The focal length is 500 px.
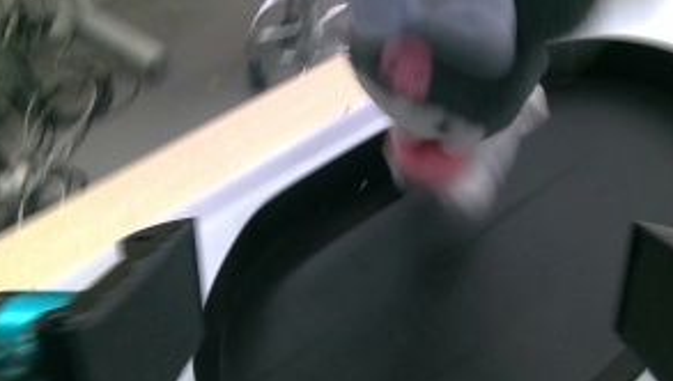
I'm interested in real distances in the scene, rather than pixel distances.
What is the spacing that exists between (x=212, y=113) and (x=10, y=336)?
4.265ft

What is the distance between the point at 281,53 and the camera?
1317 mm

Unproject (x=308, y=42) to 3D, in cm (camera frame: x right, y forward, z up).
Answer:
(-6.8, 129.2, 37.4)

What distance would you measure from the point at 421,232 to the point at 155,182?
0.571 ft

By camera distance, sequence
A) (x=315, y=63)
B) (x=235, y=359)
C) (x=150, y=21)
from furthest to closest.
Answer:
1. (x=150, y=21)
2. (x=315, y=63)
3. (x=235, y=359)

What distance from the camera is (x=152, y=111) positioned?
1352 millimetres

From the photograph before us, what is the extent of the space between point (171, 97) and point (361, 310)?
50.16 inches

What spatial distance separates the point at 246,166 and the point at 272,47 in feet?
3.543

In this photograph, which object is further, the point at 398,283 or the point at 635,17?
the point at 635,17

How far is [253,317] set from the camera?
0.752 feet

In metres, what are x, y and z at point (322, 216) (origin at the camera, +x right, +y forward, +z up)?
(-0.007, 0.251, -0.013)

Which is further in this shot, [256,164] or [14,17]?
[14,17]

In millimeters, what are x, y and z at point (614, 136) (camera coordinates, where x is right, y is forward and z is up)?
(154, 270, 30)

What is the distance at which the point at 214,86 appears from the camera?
1.381 meters

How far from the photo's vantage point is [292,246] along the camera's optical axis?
245 mm

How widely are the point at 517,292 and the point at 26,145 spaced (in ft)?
4.587

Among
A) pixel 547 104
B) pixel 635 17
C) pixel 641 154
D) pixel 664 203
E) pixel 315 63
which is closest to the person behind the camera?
pixel 664 203

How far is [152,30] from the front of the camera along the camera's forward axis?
62.30 inches

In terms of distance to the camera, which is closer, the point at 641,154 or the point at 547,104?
the point at 641,154

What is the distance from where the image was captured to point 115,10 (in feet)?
5.548

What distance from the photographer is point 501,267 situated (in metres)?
0.229

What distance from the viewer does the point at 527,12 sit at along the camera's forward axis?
161mm

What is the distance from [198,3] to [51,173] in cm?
73.5
